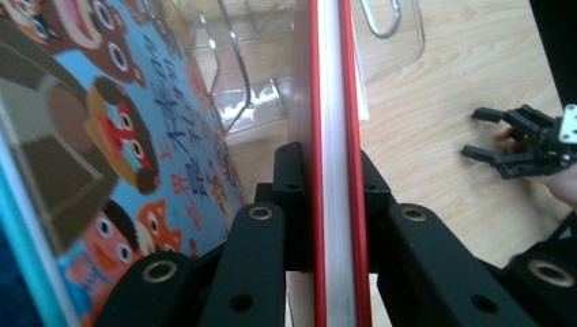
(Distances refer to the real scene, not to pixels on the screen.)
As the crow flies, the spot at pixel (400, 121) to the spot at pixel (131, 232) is 40.3 centimeters.
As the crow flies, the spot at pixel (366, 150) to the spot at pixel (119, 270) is 35.7 centimeters.
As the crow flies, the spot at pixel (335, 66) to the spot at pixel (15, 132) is 7.5 centimeters.
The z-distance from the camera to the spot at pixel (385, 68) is 29.4 centimeters.
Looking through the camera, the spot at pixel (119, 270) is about 7.1 centimeters away.
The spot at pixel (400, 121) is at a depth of 42.3 centimeters.
